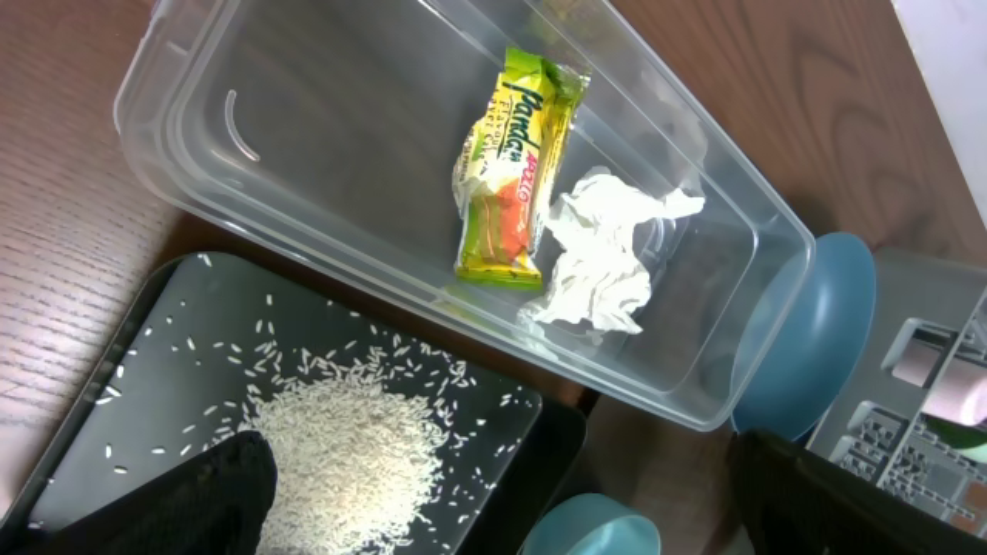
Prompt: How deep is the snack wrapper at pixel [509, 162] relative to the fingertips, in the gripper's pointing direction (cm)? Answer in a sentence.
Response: To be level with the snack wrapper at pixel [509, 162], the gripper must still advance 17.9 cm.

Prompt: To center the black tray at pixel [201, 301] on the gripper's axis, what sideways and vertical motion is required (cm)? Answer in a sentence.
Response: In the end effector's frame, pointing the fingers straight at the black tray at pixel [201, 301] calls for a shift of 14.1 cm to the left and 4.2 cm down.

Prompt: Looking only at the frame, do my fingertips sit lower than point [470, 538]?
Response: No.

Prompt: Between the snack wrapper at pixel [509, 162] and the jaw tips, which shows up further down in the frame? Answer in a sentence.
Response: In the frame, the jaw tips appear further down.

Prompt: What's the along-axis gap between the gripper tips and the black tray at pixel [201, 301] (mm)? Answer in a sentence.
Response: Depth-wise, along the approach, the black tray at pixel [201, 301] lies in front of the fingers by 137 mm.

